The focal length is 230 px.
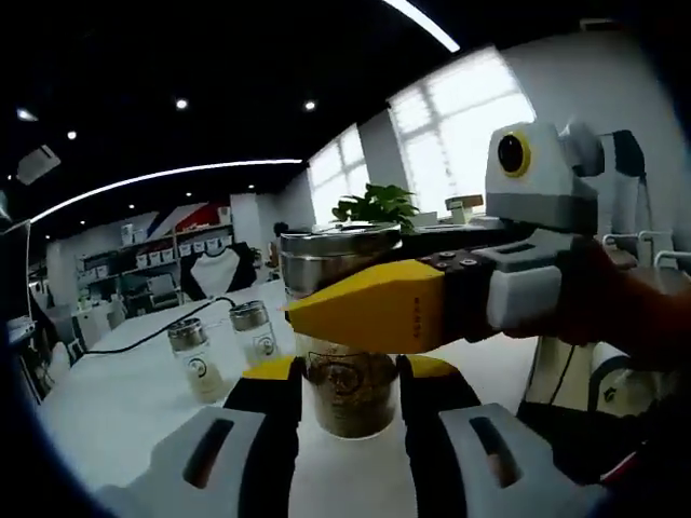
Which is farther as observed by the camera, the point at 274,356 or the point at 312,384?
the point at 274,356

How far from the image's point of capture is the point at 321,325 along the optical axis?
0.066 metres

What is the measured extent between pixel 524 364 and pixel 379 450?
0.146 meters

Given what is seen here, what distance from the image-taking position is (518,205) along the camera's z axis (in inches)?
3.86

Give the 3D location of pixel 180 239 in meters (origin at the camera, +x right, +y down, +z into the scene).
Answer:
(-3.619, -0.403, 3.777)

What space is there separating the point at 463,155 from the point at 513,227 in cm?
244.8

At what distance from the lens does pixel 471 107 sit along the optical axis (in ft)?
5.769

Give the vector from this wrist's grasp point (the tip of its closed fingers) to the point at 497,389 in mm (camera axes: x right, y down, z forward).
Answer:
(119, 55, 9)

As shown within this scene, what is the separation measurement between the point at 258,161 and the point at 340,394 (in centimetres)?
409.6

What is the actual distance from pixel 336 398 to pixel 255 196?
18.904 ft

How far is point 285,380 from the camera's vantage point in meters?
0.084

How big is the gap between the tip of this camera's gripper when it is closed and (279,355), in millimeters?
153

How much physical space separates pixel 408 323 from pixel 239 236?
210.04 inches

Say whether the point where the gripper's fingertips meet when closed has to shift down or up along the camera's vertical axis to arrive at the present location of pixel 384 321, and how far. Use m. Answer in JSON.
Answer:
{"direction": "up", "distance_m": 0.033}

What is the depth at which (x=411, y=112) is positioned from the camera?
2.330 meters

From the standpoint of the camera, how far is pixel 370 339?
6.4 cm

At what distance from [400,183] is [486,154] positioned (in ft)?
3.790

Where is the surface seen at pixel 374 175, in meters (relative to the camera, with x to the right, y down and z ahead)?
(0.296, -1.150, 3.005)

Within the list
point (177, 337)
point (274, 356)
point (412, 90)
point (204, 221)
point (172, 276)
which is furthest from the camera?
point (204, 221)

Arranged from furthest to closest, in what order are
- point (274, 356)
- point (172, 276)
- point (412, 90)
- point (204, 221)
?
point (204, 221) > point (172, 276) > point (412, 90) > point (274, 356)

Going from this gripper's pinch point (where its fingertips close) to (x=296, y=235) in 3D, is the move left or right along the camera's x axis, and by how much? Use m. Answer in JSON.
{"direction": "left", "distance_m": 0.019}

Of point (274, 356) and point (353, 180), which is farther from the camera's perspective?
point (353, 180)

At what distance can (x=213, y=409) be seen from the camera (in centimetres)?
5.6

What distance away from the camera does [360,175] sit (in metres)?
3.296

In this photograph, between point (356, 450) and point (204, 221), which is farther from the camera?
point (204, 221)

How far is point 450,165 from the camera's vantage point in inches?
85.41

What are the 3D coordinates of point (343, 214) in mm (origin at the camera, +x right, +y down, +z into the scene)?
(-40, -197, 1006)
